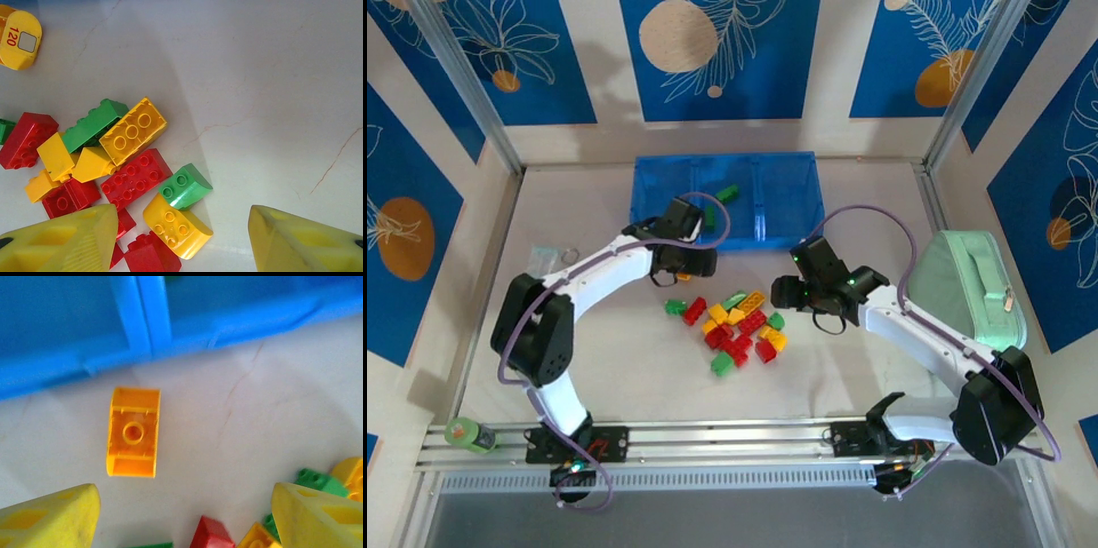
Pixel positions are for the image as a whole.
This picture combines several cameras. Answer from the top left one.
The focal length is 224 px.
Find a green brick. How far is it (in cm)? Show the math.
Pixel: (184, 186)
Edge pixels: (167, 202), (201, 175)
Span in pixels = sqrt((201 - 167)^2 + (202 - 175)^2) = 43 px
True span ≈ 3.8 cm
Depth = focal length * true span / span in pixels = 224 * 3.8 / 43 = 19.8 cm
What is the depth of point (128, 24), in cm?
23.1
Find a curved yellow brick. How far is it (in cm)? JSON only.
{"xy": [175, 224], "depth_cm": 19.4}
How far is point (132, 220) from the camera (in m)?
0.223
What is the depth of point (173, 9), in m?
0.217
